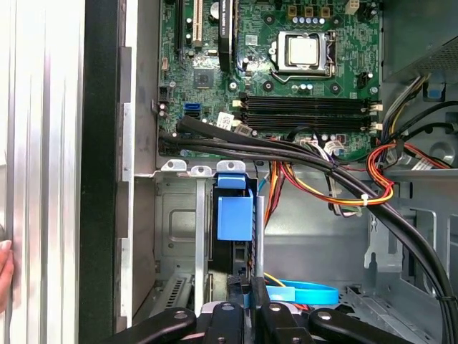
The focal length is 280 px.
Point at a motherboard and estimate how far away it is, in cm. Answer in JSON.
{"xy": [261, 68], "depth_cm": 31.2}
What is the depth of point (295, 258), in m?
0.33
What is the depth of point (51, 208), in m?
0.32
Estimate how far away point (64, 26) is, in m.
0.32
